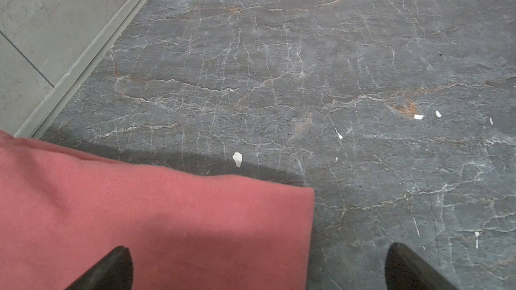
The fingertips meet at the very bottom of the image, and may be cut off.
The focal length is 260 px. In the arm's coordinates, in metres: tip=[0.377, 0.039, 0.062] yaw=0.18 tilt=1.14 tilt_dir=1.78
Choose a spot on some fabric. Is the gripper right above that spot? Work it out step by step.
Fabric: pixel (24, 208)
Spot straight below the gripper: (261, 281)
Offset right in the image ≈ -0.119 m
Offset up in the image ≈ 0.031 m
Image right, in the arm's axes = (cos(yaw), sin(yaw)) = (cos(0.18), sin(0.18)) = (0.984, 0.179)
Image up, in the arm's axes = (-sin(yaw), cos(yaw)) = (-0.179, 0.984)
Move = offset right × image right + offset up × image up = -0.119 × (0.984, 0.179) + 0.031 × (-0.179, 0.984) = (-0.123, 0.009) m
Target = tip + move = (0.377, 0.039) + (-0.123, 0.009) = (0.254, 0.048) m
Length of the move = √((-0.123)² + 0.009²) = 0.123 m
Lined up (within 0.02 m)? 0.123 ≥ 0.02, so no
